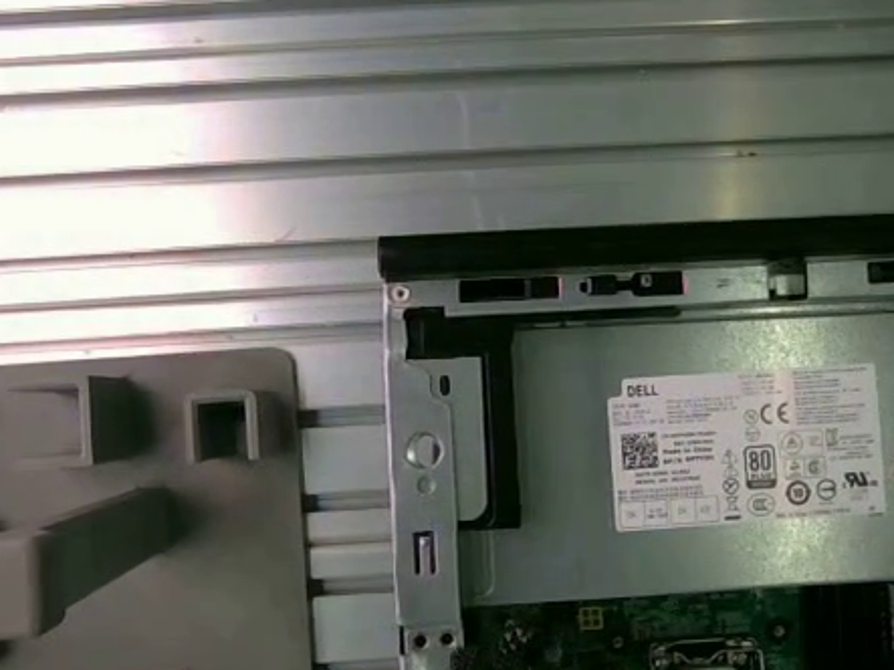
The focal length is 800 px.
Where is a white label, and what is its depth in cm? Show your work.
Pixel: (713, 449)
Edge pixels: (612, 456), (880, 438)
Size in pixels = √((880 - 612)² + (456 - 438)²) = 269 px
Physical size ≈ 7.6 cm
Depth = focal length · physical size / size in pixels = 800 · 7.6 / 269 = 22.6 cm
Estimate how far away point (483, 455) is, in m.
0.210
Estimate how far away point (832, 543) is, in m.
0.223
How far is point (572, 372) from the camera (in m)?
0.223
